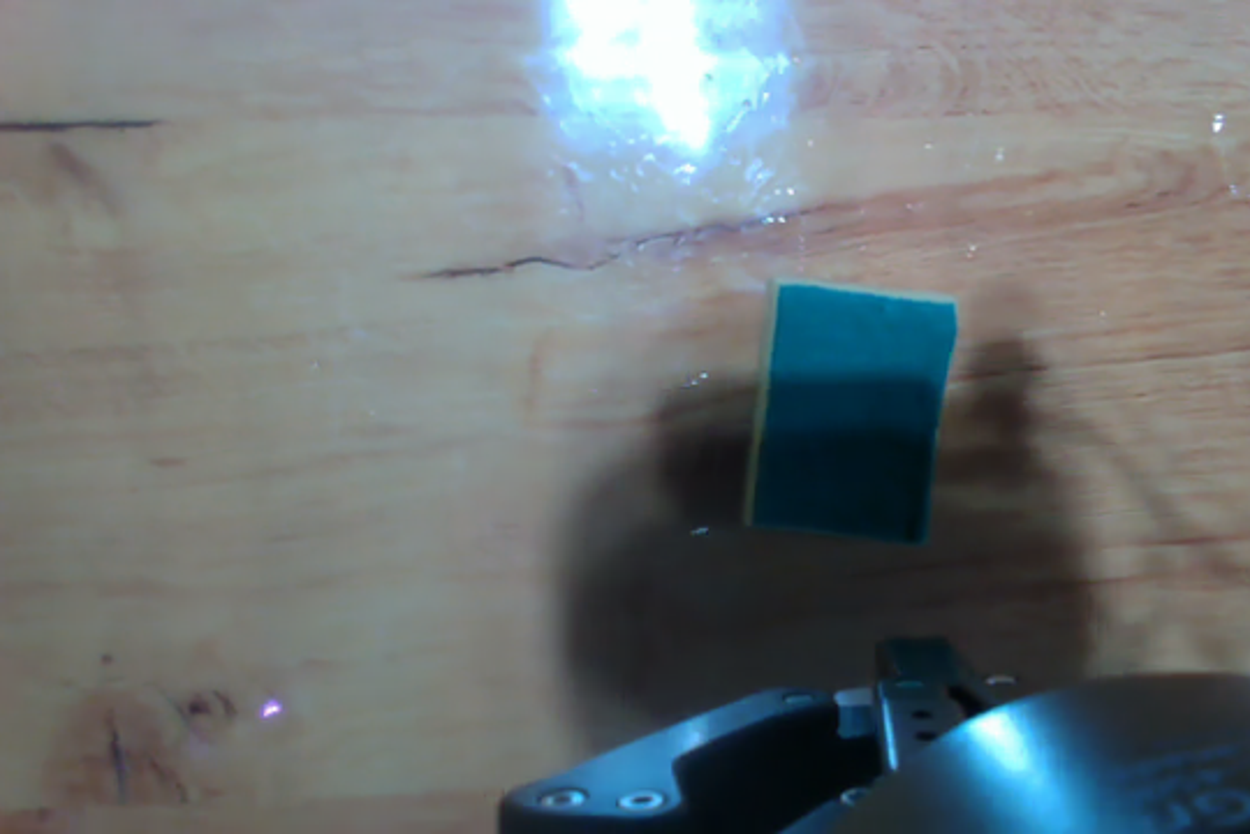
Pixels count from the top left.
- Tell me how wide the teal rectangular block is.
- About 0.072m
